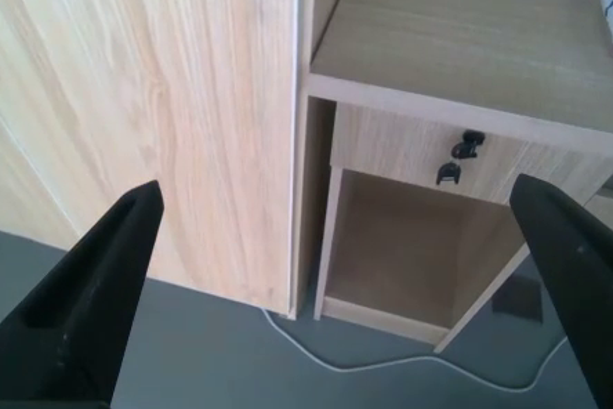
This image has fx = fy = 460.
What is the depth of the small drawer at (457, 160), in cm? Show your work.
Actual size ≈ 29.3 cm
Opposite edges: (334, 133), (593, 190)
Apparent size = √((593 - 334)² + (190 - 133)²) = 265 px
Distance from the camera = focal length · actual size / apparent size = 460 · 29.3 / 265 = 50.9 cm
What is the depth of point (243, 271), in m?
0.871
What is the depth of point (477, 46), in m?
0.494
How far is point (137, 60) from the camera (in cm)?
51.4
